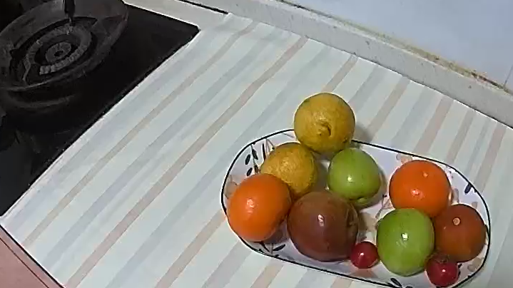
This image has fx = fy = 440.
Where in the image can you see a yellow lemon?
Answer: (323, 122)
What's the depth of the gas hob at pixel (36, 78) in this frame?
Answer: ~57.3 cm
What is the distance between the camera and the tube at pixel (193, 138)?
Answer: I'd need a view that shows the tube, and this one doesn't.
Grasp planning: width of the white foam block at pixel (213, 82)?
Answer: I don't see a white foam block.
